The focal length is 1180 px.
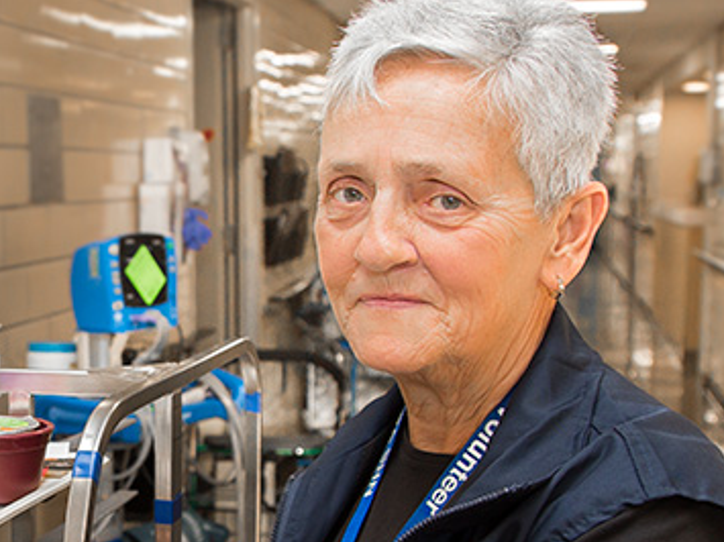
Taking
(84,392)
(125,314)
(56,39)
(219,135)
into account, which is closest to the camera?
(84,392)

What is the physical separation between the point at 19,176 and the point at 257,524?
2.00 metres

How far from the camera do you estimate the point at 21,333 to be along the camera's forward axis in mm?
3639

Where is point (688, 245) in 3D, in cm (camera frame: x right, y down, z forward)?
(323, -25, 1322)

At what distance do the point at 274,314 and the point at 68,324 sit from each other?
3.22 meters

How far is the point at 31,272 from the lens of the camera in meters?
3.73

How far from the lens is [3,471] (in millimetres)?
1169

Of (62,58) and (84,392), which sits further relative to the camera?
(62,58)

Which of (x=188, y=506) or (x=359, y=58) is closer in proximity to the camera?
(x=359, y=58)

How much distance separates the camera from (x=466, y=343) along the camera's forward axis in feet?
3.99

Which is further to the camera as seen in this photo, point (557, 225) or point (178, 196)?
point (178, 196)

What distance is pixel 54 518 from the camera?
10.5 ft

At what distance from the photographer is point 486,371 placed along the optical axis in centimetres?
126

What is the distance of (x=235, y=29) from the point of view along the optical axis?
651cm

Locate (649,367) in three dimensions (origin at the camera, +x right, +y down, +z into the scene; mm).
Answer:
(2260, 798, 10393)

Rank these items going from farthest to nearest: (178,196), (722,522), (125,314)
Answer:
(178,196) → (125,314) → (722,522)

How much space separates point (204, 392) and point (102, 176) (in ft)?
3.33

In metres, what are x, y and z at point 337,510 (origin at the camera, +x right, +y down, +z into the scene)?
(-0.03, 0.29, 1.43)

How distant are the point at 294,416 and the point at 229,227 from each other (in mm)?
1433

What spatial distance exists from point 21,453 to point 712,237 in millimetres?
10524

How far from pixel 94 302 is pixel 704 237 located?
9.84 metres

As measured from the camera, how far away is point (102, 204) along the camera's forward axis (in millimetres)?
4383

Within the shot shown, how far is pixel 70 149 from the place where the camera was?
4007 millimetres
